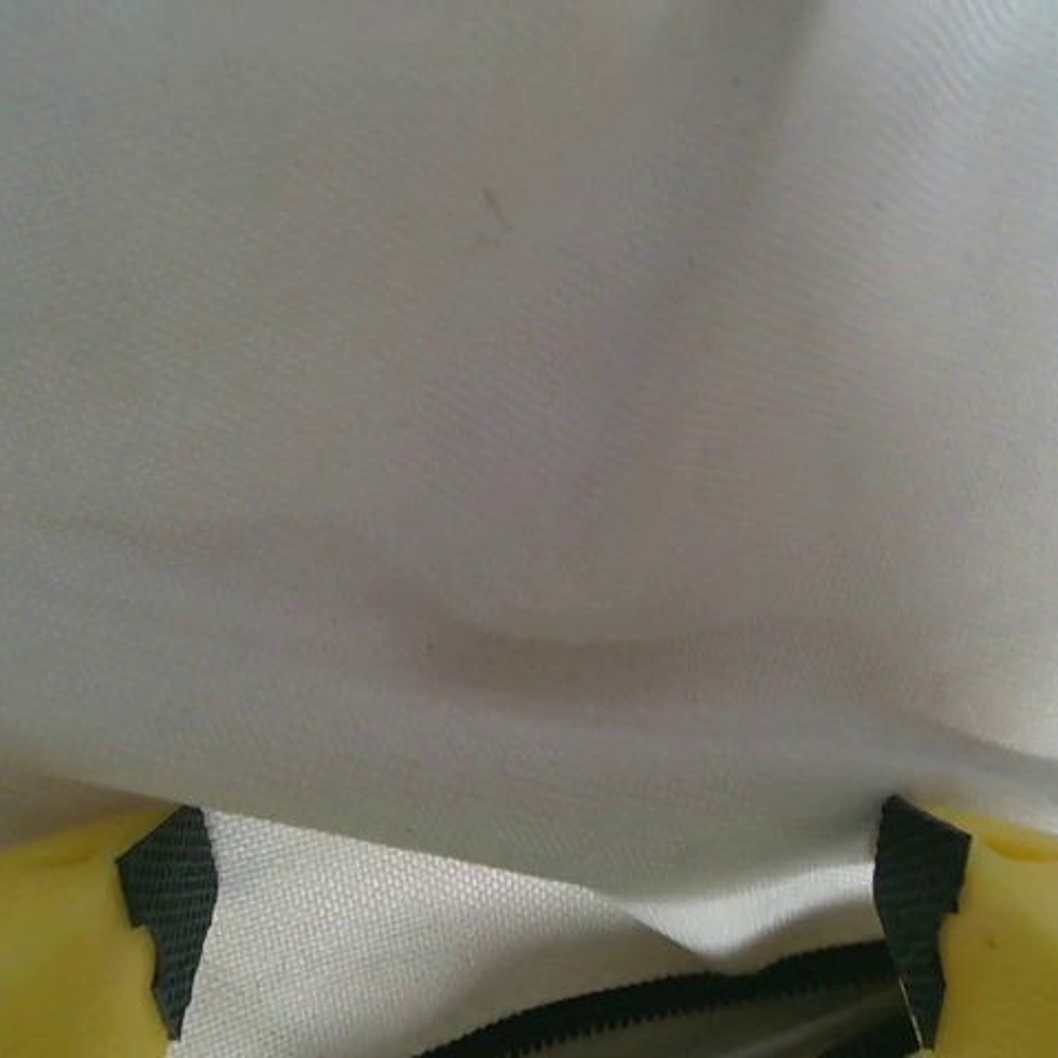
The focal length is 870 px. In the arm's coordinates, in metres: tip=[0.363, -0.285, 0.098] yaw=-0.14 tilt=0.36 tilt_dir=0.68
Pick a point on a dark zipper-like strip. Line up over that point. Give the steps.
Dark zipper-like strip: pixel (699, 990)
Going straight down, the gripper lands at: (544, 845)
Error right in the image ≈ 0.020 m
Error up in the image ≈ -0.025 m
Image right, in the arm's axes = (cos(yaw), sin(yaw)) = (cos(-0.14), sin(-0.14)) = (0.990, -0.140)
Image up, in the arm's axes = (-sin(yaw), cos(yaw)) = (0.140, 0.990)
Move = error right × image right + error up × image up = 0.020 × (0.990, -0.140) + (-0.025) × (0.140, 0.990) = (0.016, -0.028) m
Target = tip + move = (0.363, -0.285) + (0.016, -0.028) = (0.379, -0.313) m
Length of the move = √(0.016² + (-0.028)²) = 0.032 m
Lined up already (within 0.02 m)? 0.032 ≥ 0.02, so no
